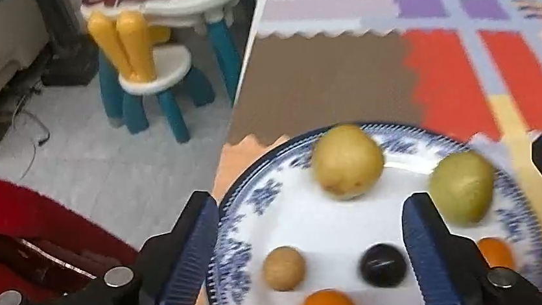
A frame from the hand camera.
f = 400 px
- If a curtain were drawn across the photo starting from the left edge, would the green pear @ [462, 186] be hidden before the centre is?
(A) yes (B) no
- (B)
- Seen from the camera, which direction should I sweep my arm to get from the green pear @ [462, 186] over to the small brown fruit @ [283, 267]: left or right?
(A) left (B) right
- (A)
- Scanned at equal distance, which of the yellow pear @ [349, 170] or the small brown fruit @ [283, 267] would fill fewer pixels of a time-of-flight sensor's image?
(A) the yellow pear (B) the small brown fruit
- (B)
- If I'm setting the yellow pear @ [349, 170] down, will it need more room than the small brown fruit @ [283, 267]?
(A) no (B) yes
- (B)
